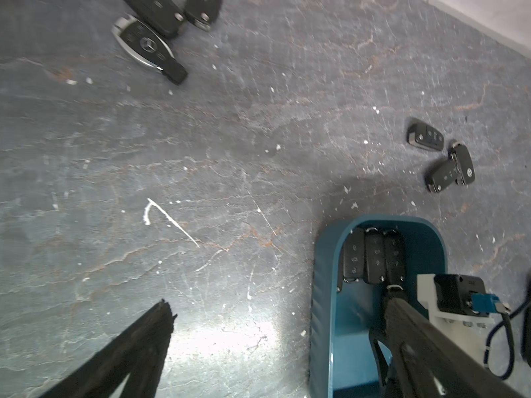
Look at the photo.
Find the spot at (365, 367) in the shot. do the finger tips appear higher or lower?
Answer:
In the shot, the finger tips appear higher than the spot at (365, 367).
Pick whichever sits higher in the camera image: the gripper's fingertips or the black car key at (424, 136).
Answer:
In the camera image, the black car key at (424, 136) appears higher than the gripper's fingertips.
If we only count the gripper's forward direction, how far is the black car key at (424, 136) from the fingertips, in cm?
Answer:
27.8 cm or so.
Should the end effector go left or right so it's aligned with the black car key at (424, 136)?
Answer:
Right, judging by the image.
